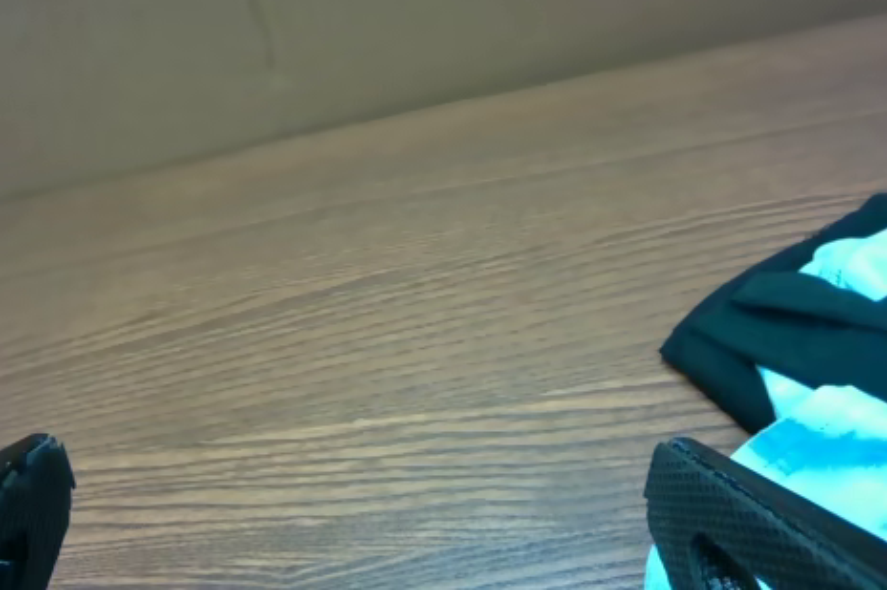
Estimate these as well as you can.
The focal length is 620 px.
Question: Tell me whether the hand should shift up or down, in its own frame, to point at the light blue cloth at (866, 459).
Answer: To aim directly at the light blue cloth at (866, 459), the end effector must shift, in its own frame, down.

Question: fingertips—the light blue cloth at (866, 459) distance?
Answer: From the end effector fingertips to the light blue cloth at (866, 459) it is 20.9 cm.

